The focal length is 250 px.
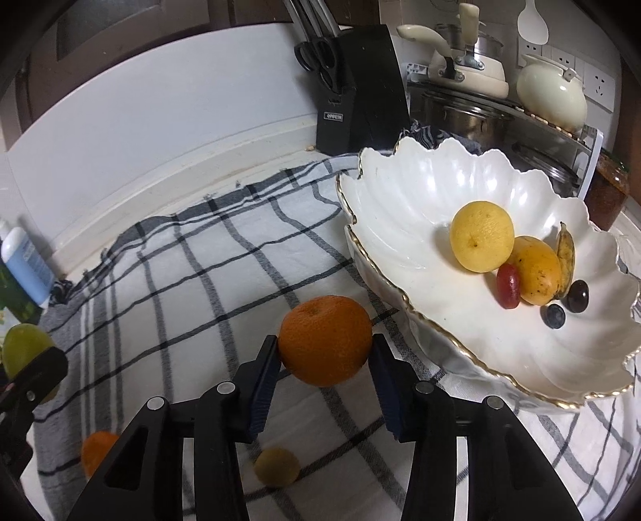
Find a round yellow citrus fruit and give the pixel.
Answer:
[482, 237]

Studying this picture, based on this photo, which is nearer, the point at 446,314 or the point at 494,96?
the point at 446,314

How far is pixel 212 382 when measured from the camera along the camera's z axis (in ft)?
0.459

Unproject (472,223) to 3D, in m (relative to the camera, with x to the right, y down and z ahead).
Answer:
(0.103, -0.036, 0.147)

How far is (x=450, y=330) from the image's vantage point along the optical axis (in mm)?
143

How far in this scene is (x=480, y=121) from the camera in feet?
1.044

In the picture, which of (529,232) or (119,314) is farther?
(529,232)

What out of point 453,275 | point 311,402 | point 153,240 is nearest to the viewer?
point 311,402

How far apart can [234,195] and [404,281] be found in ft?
0.779

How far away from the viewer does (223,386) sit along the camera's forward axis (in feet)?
0.248

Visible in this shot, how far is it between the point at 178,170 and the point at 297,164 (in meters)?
0.186

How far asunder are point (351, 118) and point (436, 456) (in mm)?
374

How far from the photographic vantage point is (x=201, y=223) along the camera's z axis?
25.9 cm

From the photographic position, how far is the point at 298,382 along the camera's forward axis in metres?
0.140

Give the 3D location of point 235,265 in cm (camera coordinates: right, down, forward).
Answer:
(-7.9, -0.9, 21.2)

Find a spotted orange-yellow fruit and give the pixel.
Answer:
(537, 269)

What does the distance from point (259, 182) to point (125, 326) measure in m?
0.239

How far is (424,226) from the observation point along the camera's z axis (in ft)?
0.715

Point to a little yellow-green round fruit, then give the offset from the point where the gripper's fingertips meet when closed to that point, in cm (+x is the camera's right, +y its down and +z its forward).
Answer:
(277, 467), offset (-2.3, 5.6, -3.8)

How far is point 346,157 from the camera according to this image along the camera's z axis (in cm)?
31.0
